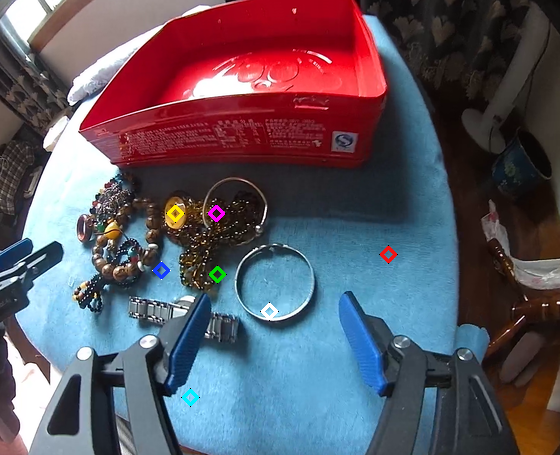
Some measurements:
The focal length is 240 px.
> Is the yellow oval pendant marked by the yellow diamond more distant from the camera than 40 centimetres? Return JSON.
{"estimate": false}
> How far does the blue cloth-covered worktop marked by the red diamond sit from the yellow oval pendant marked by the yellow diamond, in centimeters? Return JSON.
{"estimate_cm": 15.1}
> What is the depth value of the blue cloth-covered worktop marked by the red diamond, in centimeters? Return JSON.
{"estimate_cm": 13.8}
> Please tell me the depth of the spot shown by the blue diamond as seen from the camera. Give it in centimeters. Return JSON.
{"estimate_cm": 15.5}
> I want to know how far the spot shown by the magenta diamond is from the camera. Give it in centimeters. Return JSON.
{"estimate_cm": 15.0}
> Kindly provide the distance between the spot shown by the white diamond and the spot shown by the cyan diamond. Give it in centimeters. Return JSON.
{"estimate_cm": 8.5}
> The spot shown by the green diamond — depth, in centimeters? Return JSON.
{"estimate_cm": 14.9}
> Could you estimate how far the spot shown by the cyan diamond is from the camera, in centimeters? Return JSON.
{"estimate_cm": 12.0}
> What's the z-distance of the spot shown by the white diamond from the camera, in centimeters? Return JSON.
{"estimate_cm": 13.6}
